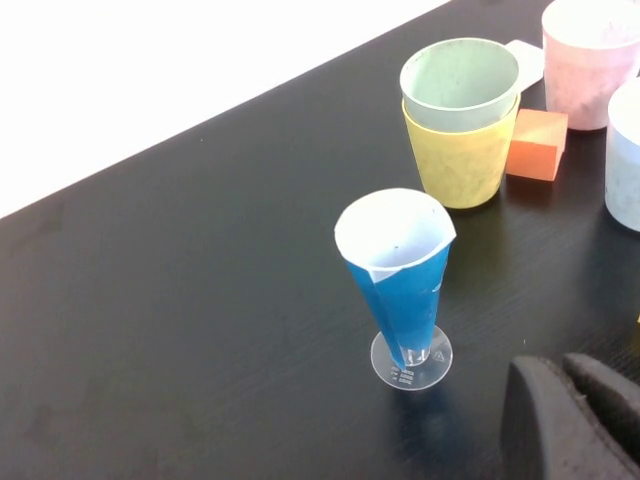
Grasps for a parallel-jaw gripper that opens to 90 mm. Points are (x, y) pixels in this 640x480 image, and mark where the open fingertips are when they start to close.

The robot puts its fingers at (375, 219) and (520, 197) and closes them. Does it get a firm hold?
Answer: No

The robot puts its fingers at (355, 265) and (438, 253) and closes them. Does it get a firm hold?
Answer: No

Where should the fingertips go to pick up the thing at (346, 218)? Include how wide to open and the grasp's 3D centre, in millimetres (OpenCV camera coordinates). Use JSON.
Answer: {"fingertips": [[324, 272], [473, 254]], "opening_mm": 80, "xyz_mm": [41, 9, 326]}

